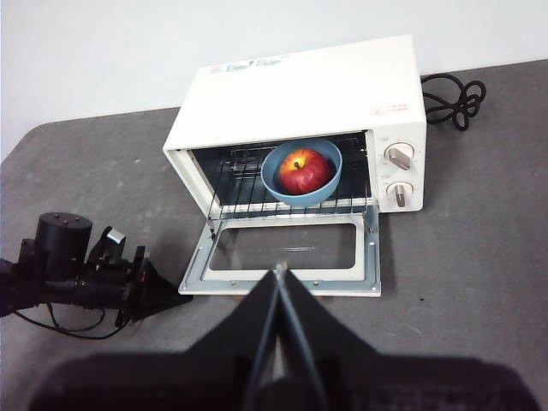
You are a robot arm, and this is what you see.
Q1. depth of the apple
In cm, please.
A1. 53.3 centimetres

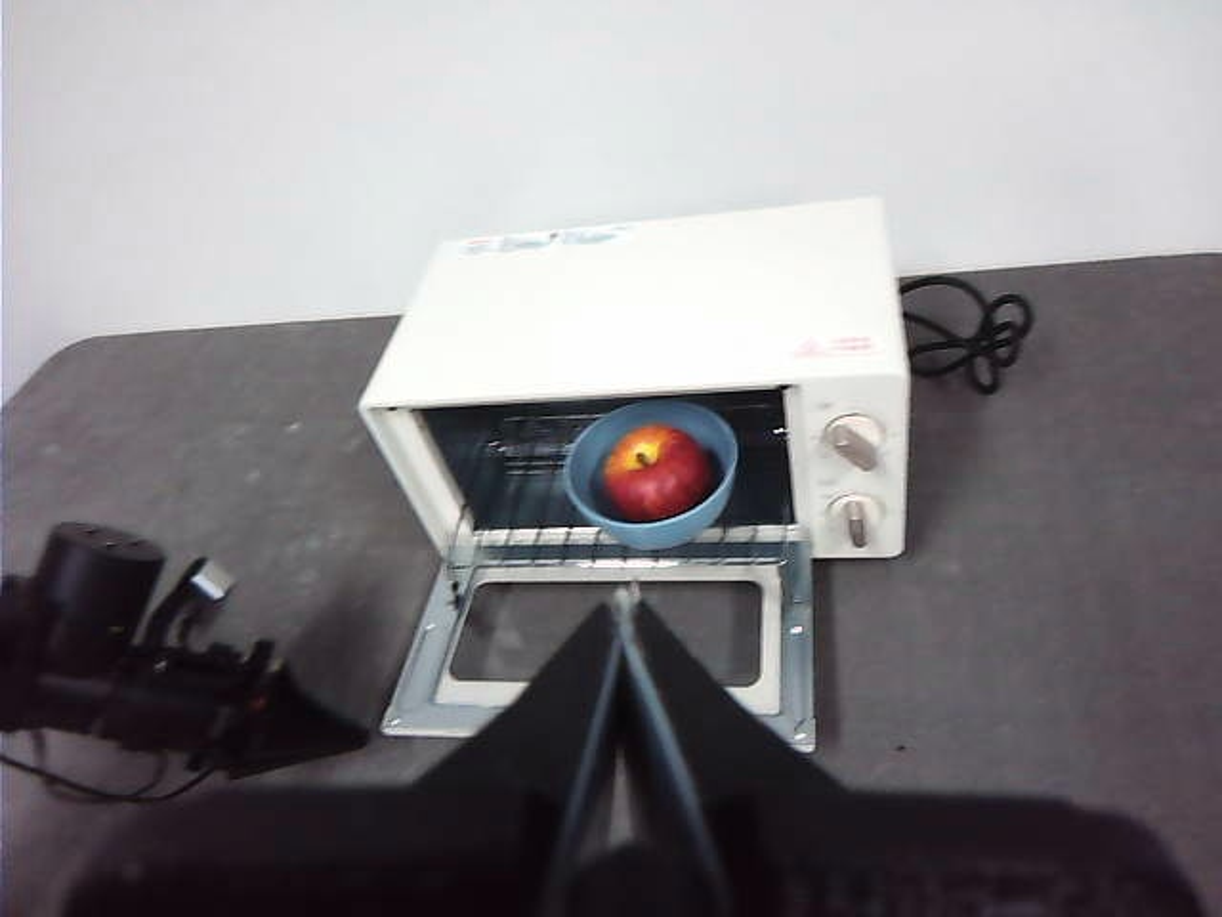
Q2. depth of the apple
In cm, please.
A2. 56.4 centimetres

